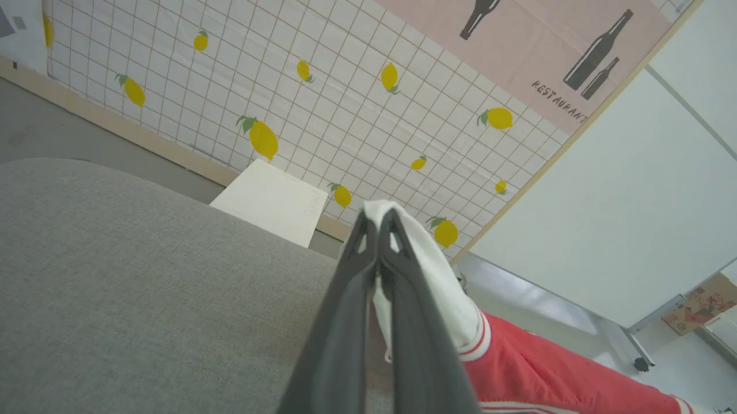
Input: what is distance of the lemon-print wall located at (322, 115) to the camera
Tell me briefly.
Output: Close to 68.9 cm.
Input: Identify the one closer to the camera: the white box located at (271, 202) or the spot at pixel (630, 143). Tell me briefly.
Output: The white box located at (271, 202) is closer to the camera.
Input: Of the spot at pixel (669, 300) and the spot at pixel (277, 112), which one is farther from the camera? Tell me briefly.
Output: The spot at pixel (669, 300) sits farther back.
